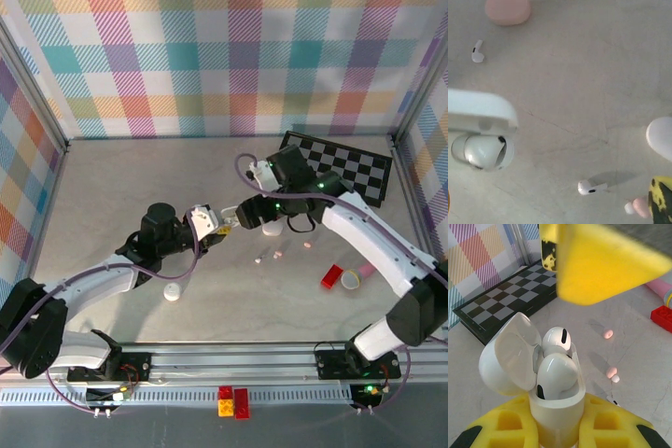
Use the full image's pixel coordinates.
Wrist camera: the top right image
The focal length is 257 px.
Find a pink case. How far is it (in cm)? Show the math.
Position in the image: (508, 7)
Edges: (484, 8), (531, 8)
Size in pixels = 531 − 484 = 47 px
Physical size ≈ 6.1 cm
Depth = focal length × physical size / size in pixels = 257 × 6.1 / 47 = 33.4 cm
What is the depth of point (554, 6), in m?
0.34
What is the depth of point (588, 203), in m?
0.29
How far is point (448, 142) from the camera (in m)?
0.12
